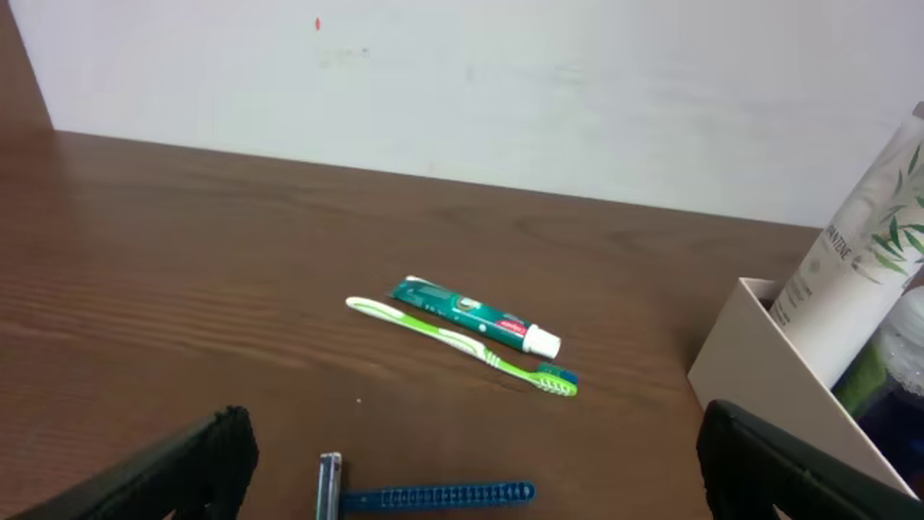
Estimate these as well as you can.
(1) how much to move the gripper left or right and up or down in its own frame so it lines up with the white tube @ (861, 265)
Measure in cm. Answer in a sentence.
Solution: The sideways and vertical offset from the gripper's axis to the white tube @ (861, 265) is 19.3cm right and 2.8cm down.
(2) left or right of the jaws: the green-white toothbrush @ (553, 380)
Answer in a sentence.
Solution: With respect to the fingers, the green-white toothbrush @ (553, 380) is located on the right.
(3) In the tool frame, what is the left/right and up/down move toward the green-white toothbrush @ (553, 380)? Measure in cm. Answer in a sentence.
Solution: To center the green-white toothbrush @ (553, 380) on the tool axis, the gripper moves 6.1cm right and 14.4cm down.
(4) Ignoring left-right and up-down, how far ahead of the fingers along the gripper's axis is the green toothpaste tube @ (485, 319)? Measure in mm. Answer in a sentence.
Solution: Depth-wise, along the approach, the green toothpaste tube @ (485, 319) lies in front of the fingers by 230mm.
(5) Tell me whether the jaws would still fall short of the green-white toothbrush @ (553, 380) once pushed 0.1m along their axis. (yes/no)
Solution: Yes
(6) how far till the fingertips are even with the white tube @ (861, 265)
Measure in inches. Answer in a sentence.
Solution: The white tube @ (861, 265) lies ahead of the gripper tips, along the gripper axis, by 5.2in.
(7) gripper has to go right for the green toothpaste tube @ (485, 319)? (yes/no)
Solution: Yes
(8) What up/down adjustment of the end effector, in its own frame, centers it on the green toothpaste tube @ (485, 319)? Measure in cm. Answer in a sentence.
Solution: The TCP, moving up or down in the gripper's own frame to center on the green toothpaste tube @ (485, 319), needs to go 12.4cm down.
